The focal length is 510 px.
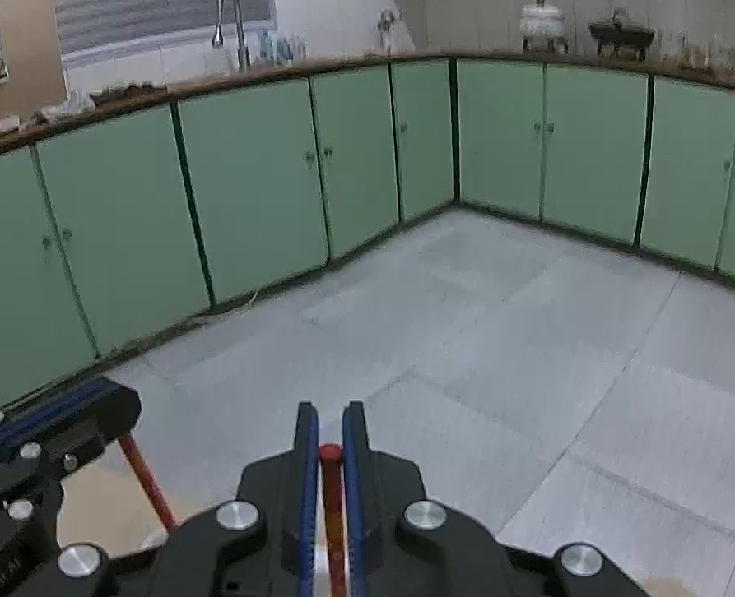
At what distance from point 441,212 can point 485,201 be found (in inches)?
8.77

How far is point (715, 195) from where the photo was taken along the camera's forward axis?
1533mm

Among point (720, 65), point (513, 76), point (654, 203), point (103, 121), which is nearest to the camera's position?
point (103, 121)

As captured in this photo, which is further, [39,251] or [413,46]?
[413,46]

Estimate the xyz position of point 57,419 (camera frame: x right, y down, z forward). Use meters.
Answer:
(-0.098, 0.039, 0.135)

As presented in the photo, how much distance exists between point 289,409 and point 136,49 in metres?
1.472

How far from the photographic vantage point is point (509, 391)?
50.14 inches

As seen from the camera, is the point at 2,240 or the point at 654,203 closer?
the point at 2,240

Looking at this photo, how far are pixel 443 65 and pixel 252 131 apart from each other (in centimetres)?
106.3

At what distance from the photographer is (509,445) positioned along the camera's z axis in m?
1.104

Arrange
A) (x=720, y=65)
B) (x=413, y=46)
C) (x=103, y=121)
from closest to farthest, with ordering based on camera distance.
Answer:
(x=103, y=121)
(x=720, y=65)
(x=413, y=46)

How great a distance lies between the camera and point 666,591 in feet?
0.964

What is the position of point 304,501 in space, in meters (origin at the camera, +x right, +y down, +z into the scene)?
(-0.012, 0.039, 0.091)

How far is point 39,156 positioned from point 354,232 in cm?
121.2

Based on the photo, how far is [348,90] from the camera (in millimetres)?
1746

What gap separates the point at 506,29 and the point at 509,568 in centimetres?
279.2

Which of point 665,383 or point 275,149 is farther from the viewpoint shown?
point 275,149

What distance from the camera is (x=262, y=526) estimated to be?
7.9 cm

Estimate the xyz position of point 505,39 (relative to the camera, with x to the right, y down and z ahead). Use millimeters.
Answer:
(757, -1367, 2365)

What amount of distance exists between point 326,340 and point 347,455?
4.706 ft

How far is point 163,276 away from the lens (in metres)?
1.470

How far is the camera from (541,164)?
2055 mm

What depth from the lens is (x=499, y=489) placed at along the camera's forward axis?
0.995 metres
